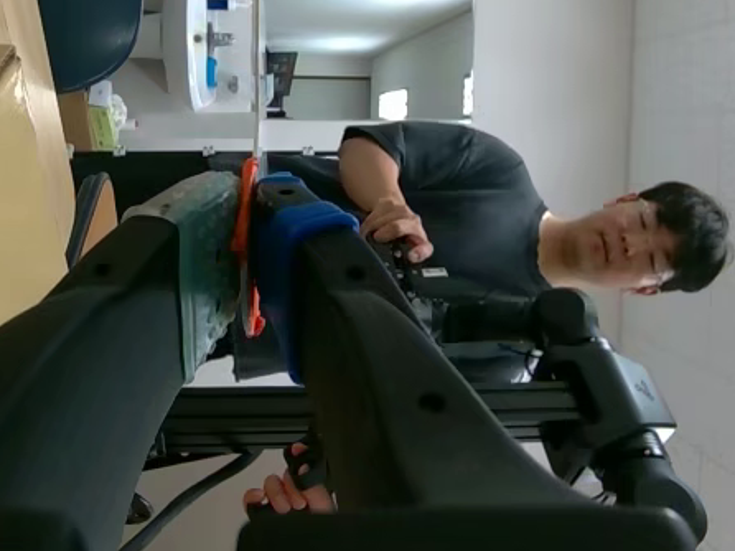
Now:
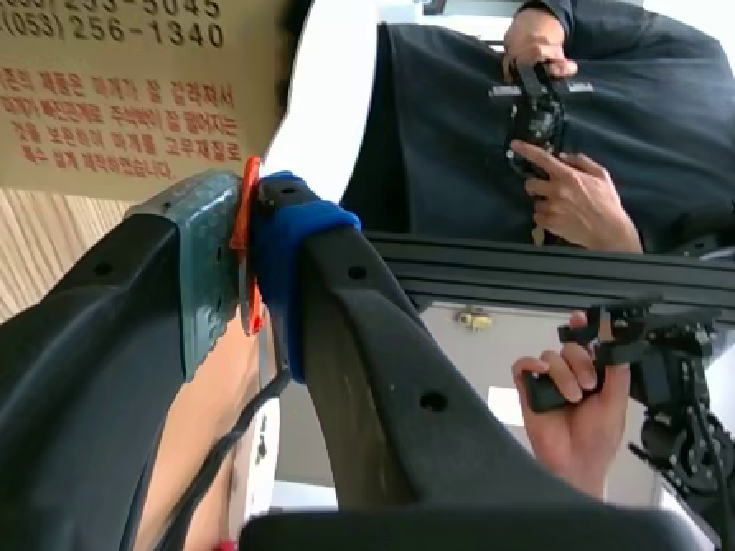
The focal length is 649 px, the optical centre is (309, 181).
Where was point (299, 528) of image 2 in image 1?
on the gripper
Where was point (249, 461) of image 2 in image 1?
out of view
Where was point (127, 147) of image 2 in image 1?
out of view
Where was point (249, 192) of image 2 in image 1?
on the gripper
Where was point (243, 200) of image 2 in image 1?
on the gripper
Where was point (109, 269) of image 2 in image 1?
on the gripper
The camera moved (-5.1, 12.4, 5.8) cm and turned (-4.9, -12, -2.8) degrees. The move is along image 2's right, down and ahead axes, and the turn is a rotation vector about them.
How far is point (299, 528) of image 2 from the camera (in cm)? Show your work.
Same point in image 1: it moves with the camera, so can't triangulate
Depth ≈ 4.1 cm
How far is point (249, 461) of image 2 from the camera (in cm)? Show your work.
Same point in image 1: out of view, so can't triangulate
Depth ≈ 62.5 cm
